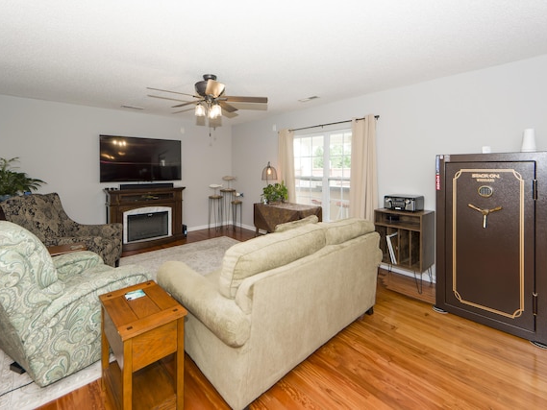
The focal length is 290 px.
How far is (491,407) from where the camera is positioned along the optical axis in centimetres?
170

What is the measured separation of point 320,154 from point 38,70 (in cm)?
382

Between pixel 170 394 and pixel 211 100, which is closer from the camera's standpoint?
pixel 170 394

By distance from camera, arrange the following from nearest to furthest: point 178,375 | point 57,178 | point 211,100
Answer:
1. point 178,375
2. point 211,100
3. point 57,178

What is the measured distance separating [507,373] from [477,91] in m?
2.69

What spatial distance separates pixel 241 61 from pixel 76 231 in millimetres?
3039

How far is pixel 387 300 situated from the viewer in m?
3.09

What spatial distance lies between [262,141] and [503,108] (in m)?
3.85

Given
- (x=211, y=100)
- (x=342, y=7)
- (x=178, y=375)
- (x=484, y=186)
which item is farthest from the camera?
(x=211, y=100)

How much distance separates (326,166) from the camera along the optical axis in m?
4.77

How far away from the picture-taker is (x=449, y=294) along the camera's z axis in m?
2.77

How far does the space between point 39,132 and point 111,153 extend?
101 centimetres

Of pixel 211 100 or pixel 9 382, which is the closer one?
pixel 9 382

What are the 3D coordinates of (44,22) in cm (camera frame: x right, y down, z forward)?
(-167, -133, 205)

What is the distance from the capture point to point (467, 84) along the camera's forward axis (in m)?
3.18

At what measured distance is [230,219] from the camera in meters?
6.83

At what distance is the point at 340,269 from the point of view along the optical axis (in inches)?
84.2

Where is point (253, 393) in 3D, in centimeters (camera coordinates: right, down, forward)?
(-11, 106, 161)

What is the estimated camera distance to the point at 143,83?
3421 mm

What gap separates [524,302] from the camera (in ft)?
7.76

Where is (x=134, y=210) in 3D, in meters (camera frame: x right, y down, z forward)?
(-2.44, 0.10, 4.95)

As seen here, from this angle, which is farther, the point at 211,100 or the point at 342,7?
the point at 211,100

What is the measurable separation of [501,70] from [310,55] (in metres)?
1.98
